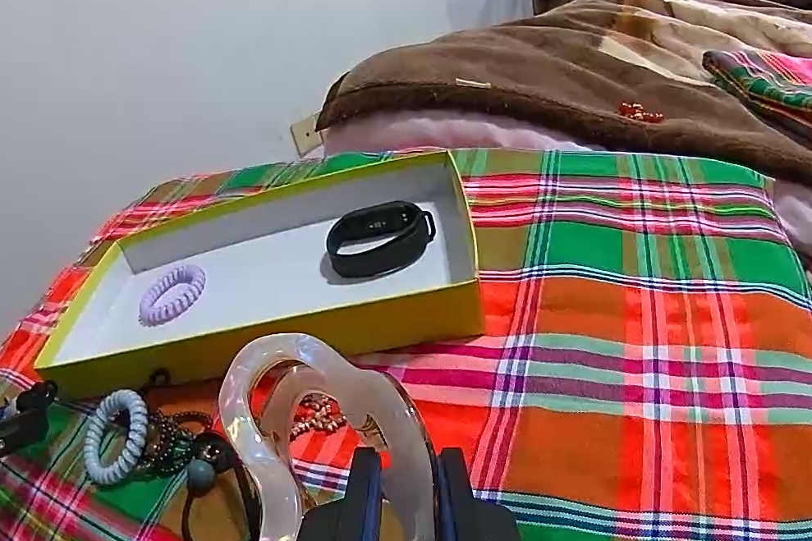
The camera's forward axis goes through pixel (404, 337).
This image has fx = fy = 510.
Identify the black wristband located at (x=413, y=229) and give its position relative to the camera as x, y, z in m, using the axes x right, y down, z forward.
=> 0.007, -0.063, 0.288
